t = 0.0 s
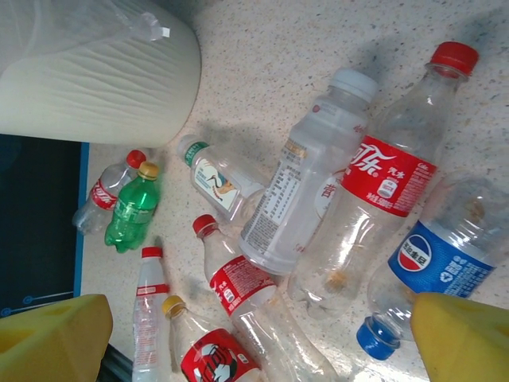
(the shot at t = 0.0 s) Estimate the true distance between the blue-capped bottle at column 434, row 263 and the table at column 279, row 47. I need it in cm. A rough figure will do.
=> 30
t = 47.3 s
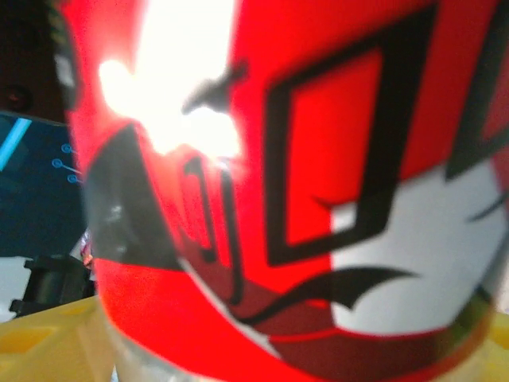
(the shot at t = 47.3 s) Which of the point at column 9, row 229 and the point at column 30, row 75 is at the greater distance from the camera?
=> point at column 9, row 229
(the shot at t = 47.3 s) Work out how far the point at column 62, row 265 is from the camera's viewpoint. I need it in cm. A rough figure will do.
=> 46
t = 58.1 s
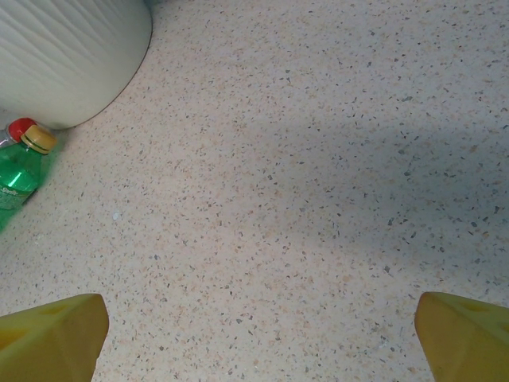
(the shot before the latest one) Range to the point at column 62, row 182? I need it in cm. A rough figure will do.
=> 64
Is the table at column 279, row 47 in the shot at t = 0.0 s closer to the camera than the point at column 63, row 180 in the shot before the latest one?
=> yes
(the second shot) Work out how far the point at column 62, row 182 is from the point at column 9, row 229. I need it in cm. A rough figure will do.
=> 14
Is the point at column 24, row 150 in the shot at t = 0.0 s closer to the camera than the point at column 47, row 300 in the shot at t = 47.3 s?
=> no
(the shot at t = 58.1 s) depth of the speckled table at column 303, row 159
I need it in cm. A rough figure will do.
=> 25
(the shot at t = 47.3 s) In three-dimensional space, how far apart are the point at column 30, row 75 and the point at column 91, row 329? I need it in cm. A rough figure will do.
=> 6
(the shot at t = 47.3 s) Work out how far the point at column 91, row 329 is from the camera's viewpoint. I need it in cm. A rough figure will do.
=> 8
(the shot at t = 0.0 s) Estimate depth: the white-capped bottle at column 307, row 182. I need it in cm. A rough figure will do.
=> 27
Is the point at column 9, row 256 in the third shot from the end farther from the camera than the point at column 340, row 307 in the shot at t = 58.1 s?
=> yes
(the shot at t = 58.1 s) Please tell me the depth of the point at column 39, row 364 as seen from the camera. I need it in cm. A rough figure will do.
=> 7
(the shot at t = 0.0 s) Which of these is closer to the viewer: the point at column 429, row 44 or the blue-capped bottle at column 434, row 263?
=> blue-capped bottle at column 434, row 263
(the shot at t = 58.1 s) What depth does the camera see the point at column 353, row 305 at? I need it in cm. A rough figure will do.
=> 20
